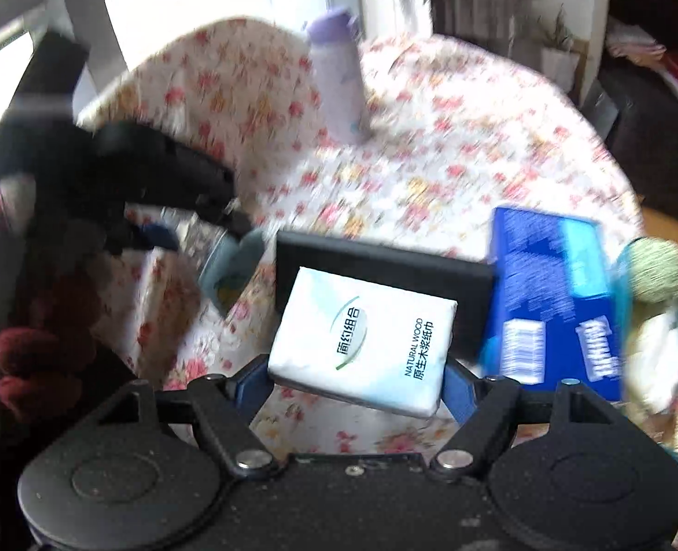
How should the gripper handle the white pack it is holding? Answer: It should hold the pack by its sides with a gentle squeeze, so the soft pack isn't crushed or torn.
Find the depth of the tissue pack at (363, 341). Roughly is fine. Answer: 123 millimetres.
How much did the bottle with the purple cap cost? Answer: The photo can't show what the bottle cost, so I can't tell.
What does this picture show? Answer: A black gripper holds a small white pack with Chinese writing over a table with a floral cloth, where a blue package, a purple-capped bottle and other items sit, with another dark mechanical arm at the left.
